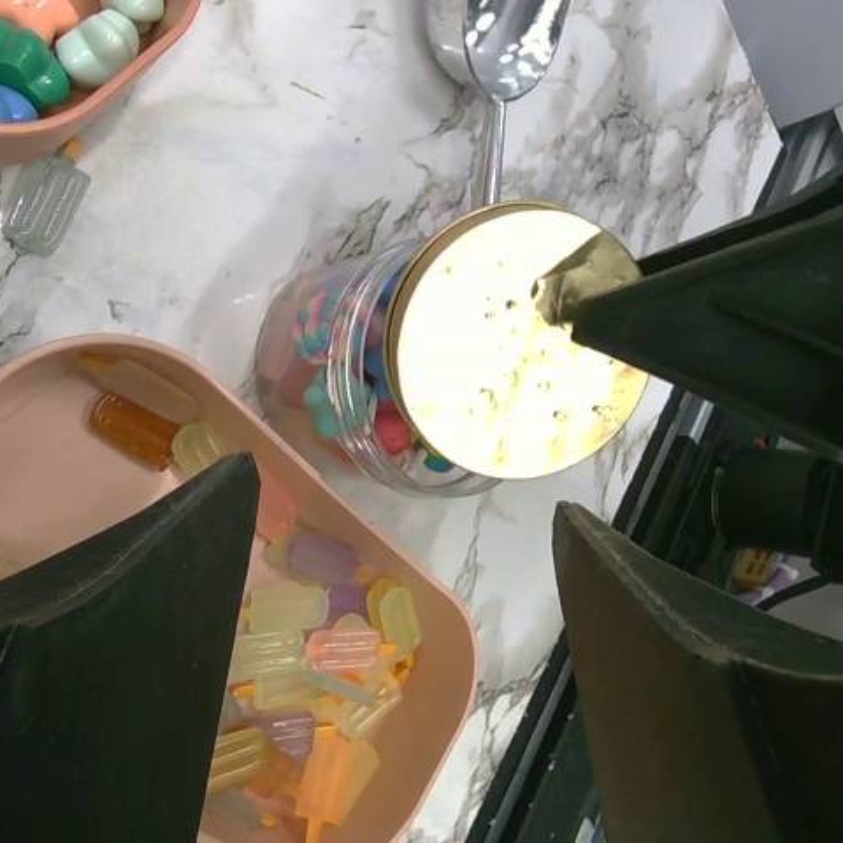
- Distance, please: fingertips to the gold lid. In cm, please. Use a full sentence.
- From the fingertips, the distance to the gold lid comes to 6 centimetres.
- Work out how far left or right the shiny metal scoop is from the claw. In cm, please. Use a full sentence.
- The side offset from the fingertips to the shiny metal scoop works out to 3 centimetres right.
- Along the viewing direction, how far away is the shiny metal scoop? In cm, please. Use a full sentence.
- The range from the camera to the shiny metal scoop is 26 centimetres.
